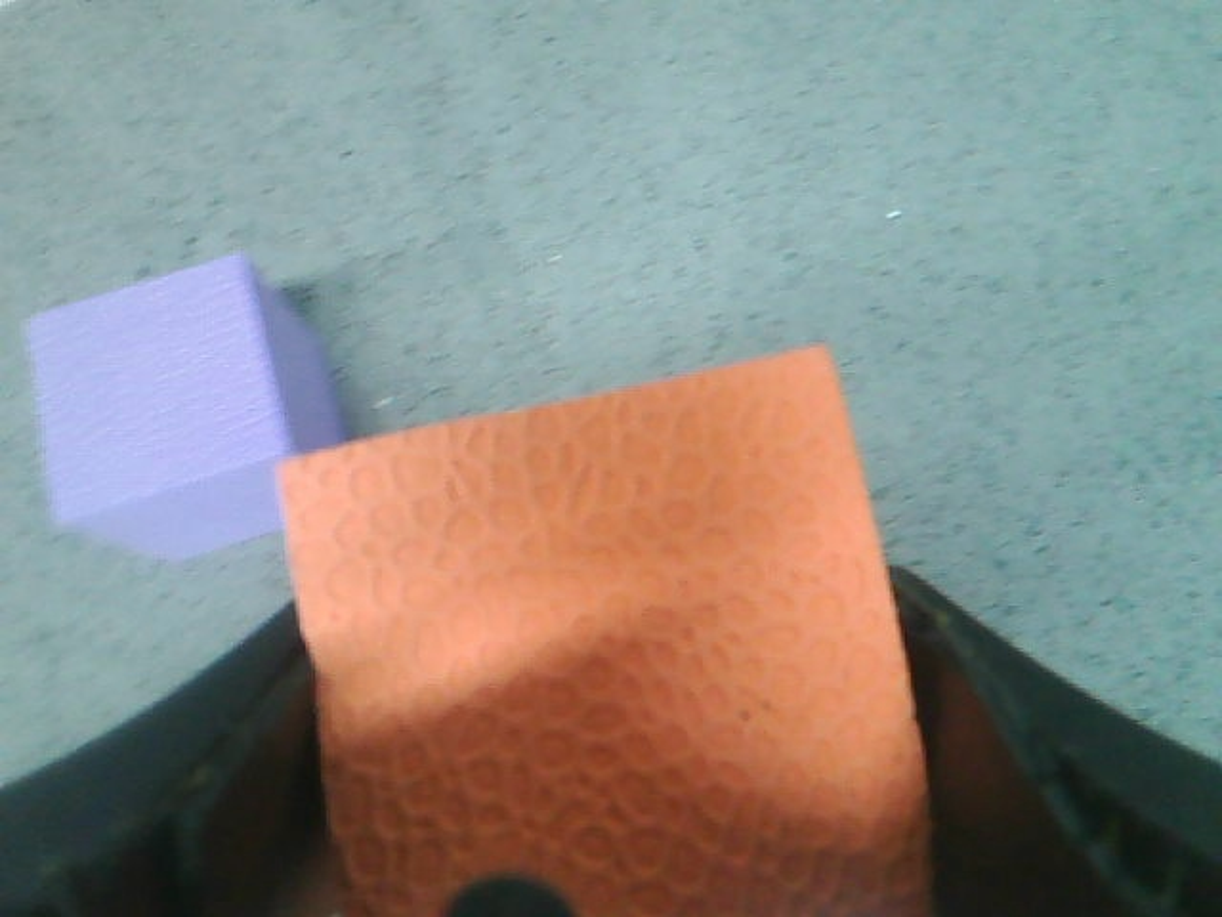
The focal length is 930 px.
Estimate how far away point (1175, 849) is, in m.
0.062
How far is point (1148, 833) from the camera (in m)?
0.065
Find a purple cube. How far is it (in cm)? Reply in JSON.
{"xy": [184, 381], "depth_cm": 24.1}
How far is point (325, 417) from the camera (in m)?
0.277
